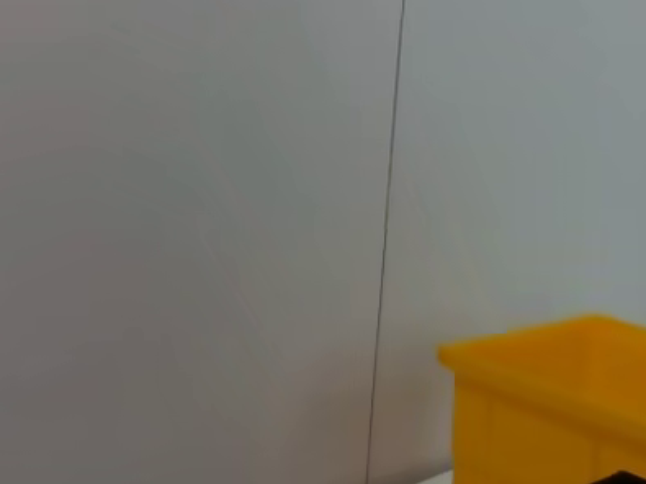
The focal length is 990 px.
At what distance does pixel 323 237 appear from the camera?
553 mm

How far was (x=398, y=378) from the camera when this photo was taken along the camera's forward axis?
625 mm

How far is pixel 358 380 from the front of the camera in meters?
0.599

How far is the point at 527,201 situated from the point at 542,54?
0.326ft

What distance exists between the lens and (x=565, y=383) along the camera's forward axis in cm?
59.3

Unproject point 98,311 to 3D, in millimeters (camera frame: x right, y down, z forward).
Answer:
(-103, 32, 458)

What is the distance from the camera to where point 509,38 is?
2.085 feet

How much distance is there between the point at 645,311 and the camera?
835mm

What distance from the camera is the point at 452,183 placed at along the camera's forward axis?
0.624 m

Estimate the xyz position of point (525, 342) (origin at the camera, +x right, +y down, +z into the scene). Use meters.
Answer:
(0.113, 0.056, 0.565)

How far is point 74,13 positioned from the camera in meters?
0.419

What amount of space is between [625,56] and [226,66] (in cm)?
37.4

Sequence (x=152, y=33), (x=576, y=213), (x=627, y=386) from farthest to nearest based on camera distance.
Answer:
1. (x=576, y=213)
2. (x=627, y=386)
3. (x=152, y=33)

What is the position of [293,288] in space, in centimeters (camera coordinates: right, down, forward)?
(-1.6, 2.6, 54.5)

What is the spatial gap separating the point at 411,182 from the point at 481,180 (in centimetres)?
6.9

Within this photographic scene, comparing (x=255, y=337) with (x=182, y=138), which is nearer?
(x=182, y=138)

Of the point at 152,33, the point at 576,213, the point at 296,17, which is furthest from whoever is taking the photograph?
the point at 576,213

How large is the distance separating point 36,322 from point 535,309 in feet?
1.296

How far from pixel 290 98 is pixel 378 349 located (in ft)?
0.569

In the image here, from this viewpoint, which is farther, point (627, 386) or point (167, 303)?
point (627, 386)

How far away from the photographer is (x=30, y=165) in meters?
0.419

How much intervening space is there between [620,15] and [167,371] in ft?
1.423

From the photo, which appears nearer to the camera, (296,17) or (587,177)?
(296,17)
